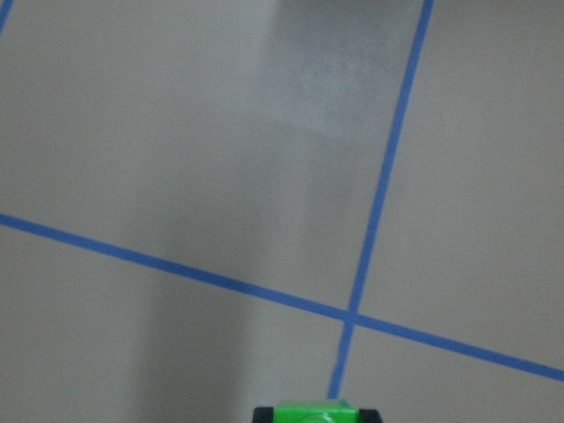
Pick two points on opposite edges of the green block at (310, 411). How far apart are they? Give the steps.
Real span ≈ 3.1 cm
Edge pixels: (274, 411), (357, 411)
Span in pixels = 357 - 274 = 83 px
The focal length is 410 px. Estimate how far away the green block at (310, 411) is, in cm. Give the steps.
Distance from the camera = focal length × real span / span in pixels = 410 × 3.1 / 83 = 15.3 cm
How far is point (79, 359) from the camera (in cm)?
36.0
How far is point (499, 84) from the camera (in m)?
0.405
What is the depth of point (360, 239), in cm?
38.2
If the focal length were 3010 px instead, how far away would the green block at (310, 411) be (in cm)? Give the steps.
Distance from the camera = focal length × real span / span in pixels = 3010 × 3.1 / 83 = 112.4 cm
